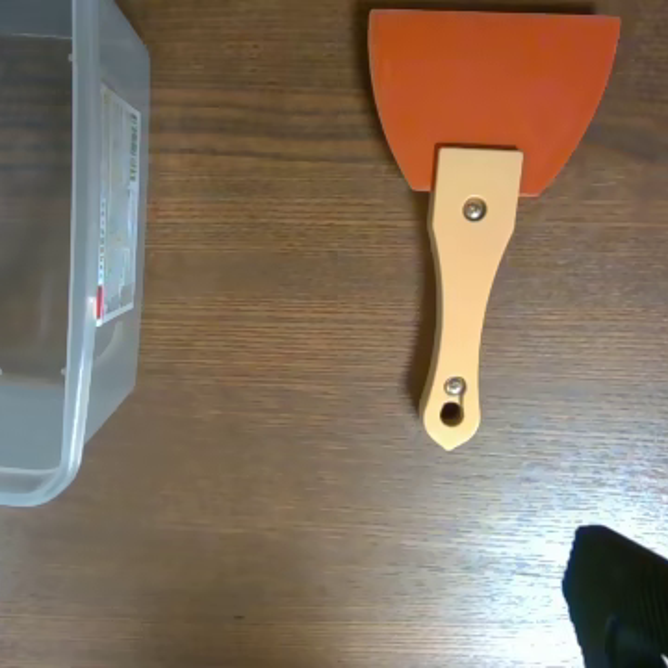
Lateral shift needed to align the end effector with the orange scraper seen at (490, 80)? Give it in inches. Right by 3.4 inches
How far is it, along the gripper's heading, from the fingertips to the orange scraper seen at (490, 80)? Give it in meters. ~0.193 meters
